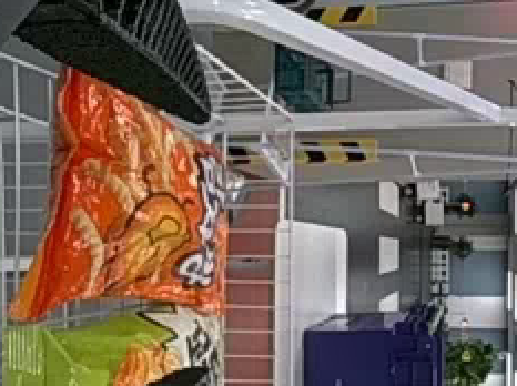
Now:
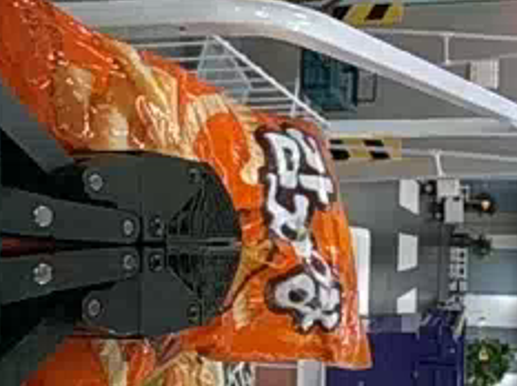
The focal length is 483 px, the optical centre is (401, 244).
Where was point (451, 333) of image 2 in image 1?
[427, 329]
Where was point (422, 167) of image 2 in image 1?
[397, 167]
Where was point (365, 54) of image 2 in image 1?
[314, 43]
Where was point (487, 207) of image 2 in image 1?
[467, 209]
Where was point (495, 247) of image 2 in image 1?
[477, 248]
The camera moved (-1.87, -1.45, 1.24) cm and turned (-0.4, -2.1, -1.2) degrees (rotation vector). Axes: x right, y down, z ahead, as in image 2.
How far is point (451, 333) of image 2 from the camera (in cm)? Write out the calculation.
Match in image 1: (427, 329)
Lens distortion: small
Corrected for the turn = (427, 329) rotated by (0.4, 2.1, 1.2) degrees = (443, 326)
Shift in x = 443 − 451 = -8 px, too small to triangulate
Depth by eye ≈ 111.1 cm
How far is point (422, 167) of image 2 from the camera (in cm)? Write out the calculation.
Match in image 1: (397, 167)
Lens distortion: small
Corrected for the turn = (397, 167) rotated by (0.4, 2.1, 1.2) degrees = (416, 164)
Shift in x = 416 − 422 = -6 px, too small to triangulate
Depth by eye ≈ 221.6 cm
